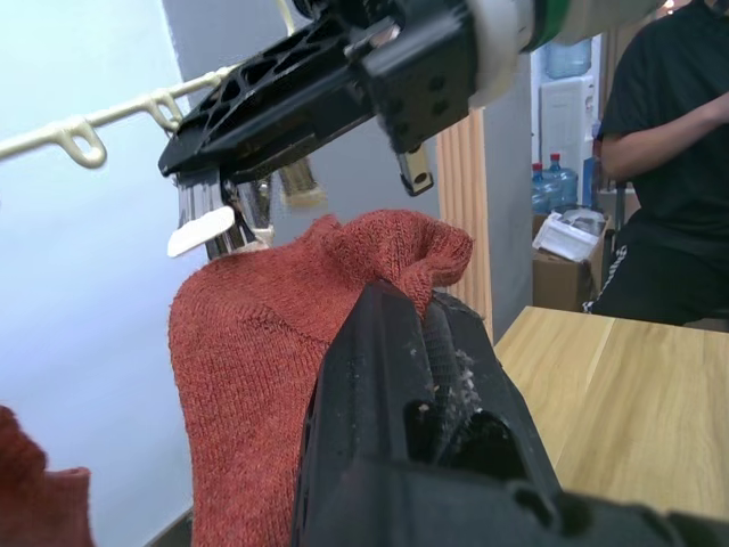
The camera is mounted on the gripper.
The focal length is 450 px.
A string stretched from the surface at column 450, row 254 to the surface at column 363, row 313 would measure 0.037 meters.
A string stretched from the surface at column 703, row 123 to the surface at column 682, row 401 would measure 0.745 meters.
A string stretched from the surface at column 679, row 74 to the surface at column 312, row 91 would measure 1.050 meters.
Of the surface at column 679, row 74 and the surface at column 363, row 313, the one with the larger depth is the surface at column 679, row 74.
Looking through the camera, the surface at column 682, row 401 is about 0.390 meters away.
The distance from the camera to the surface at column 703, row 123 is 0.873 meters.
The surface at column 450, row 254 sits 0.103 meters from the camera.
The surface at column 312, row 91 lies at roughly 0.128 meters from the camera.
